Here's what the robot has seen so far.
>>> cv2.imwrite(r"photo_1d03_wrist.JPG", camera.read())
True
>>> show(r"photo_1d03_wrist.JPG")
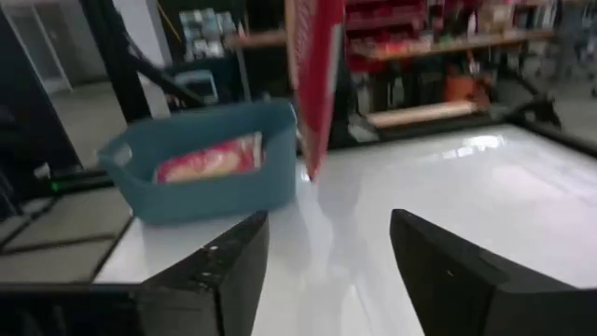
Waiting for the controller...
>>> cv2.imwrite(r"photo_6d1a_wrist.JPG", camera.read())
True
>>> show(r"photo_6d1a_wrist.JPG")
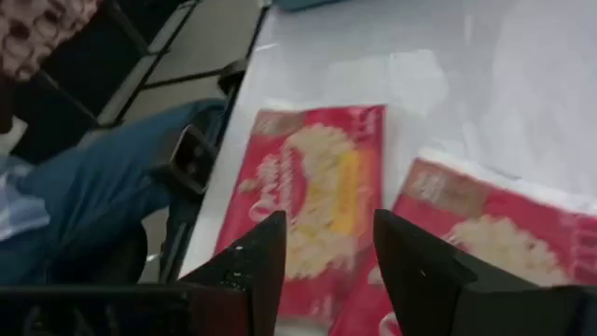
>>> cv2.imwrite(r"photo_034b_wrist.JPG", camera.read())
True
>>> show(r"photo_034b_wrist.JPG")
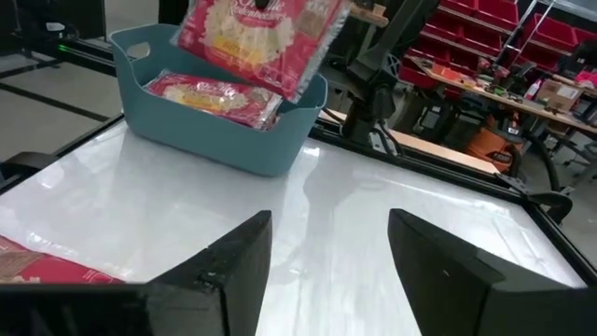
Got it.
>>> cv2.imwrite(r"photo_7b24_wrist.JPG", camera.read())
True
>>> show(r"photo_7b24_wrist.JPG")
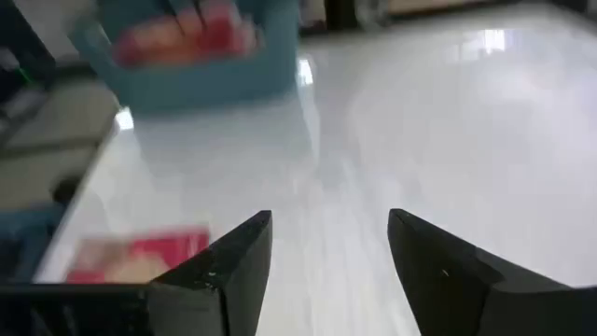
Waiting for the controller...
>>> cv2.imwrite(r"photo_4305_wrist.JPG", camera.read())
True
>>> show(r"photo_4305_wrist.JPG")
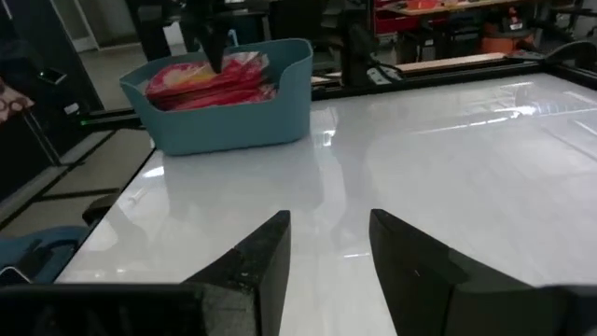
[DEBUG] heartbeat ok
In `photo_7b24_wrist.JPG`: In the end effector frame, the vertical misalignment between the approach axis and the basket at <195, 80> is 0.03 meters up.
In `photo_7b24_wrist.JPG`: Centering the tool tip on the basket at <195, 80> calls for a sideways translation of 0.14 meters to the left.
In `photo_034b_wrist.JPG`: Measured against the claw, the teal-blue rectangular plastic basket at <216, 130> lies left.
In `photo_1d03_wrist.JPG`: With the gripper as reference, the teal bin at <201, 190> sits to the left.
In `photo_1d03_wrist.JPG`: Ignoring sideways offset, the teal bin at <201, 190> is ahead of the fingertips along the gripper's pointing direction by 0.26 meters.
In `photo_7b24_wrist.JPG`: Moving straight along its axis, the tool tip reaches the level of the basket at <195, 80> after 0.28 meters.
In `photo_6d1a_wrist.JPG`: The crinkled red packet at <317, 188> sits 0.20 meters from the camera.
